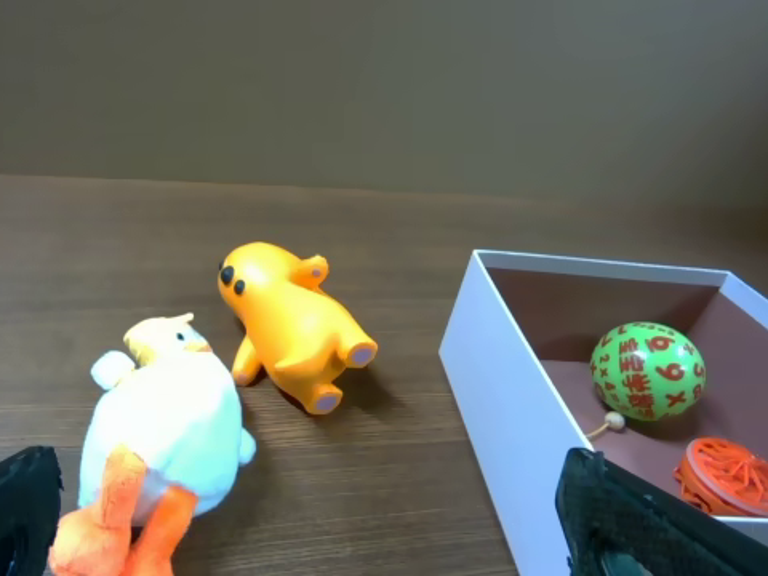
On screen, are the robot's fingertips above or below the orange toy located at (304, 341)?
below
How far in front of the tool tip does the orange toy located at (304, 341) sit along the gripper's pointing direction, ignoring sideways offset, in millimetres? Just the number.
191
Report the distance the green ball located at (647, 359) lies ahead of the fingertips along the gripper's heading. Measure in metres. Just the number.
0.202
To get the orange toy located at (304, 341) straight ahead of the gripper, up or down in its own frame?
down
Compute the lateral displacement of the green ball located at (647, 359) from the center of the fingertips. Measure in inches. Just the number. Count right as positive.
+8.3
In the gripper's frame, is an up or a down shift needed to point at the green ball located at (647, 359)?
down
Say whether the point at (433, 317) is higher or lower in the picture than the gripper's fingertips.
higher
